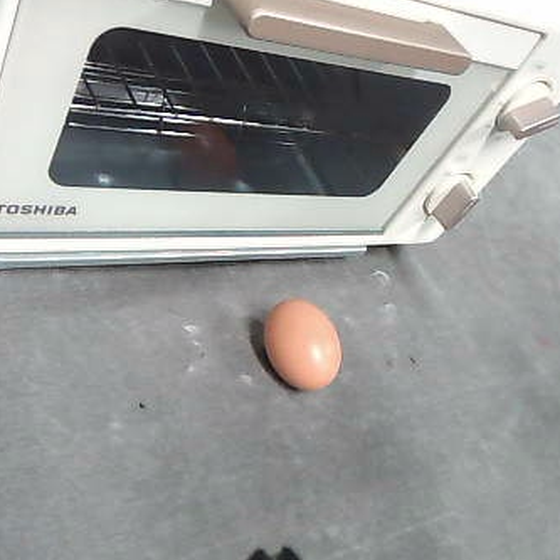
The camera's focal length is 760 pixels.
**Which of the egg located at (301,338) or the handle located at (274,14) could a straight wire from the camera reach only using the longer length?**
the egg

**Pulled directly away from the camera, would the egg located at (301,338) lead the way ahead of the handle?**
yes

